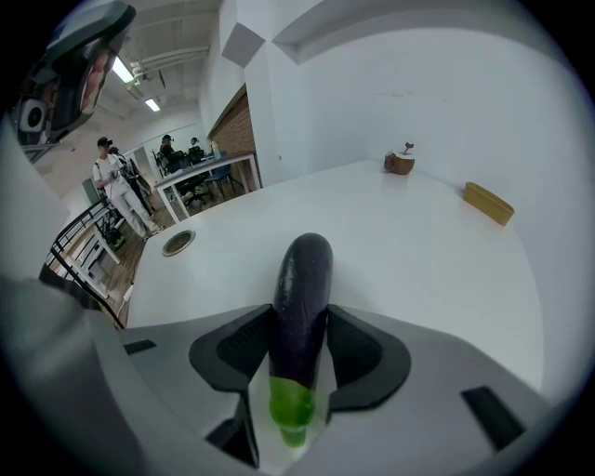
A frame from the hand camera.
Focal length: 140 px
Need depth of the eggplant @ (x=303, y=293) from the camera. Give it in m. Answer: 0.099 m
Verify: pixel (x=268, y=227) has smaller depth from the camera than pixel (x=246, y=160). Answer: yes
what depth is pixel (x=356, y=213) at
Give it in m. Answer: 0.229 m
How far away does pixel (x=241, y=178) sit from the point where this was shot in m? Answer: 2.632 m
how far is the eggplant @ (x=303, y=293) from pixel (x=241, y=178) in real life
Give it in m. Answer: 3.055 m
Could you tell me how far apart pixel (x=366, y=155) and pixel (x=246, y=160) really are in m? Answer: 1.957 m
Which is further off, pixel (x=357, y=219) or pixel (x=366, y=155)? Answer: pixel (x=366, y=155)
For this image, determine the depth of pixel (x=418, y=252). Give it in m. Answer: 0.151 m
